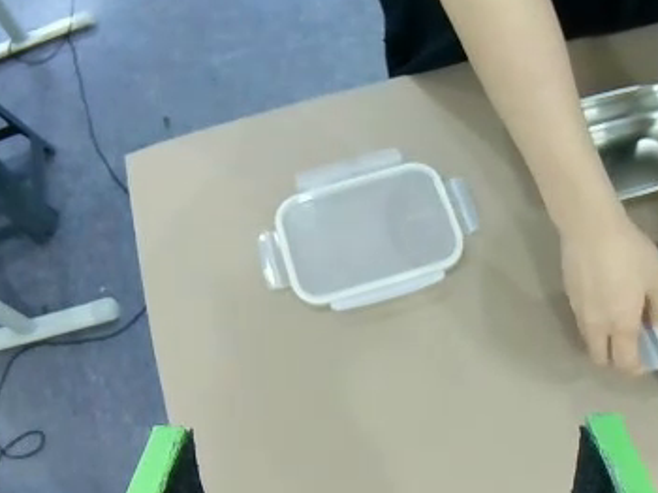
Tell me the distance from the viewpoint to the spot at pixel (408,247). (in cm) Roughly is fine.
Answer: 72 cm
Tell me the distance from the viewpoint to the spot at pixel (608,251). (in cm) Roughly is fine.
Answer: 55 cm
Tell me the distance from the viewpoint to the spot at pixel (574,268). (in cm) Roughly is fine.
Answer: 58 cm
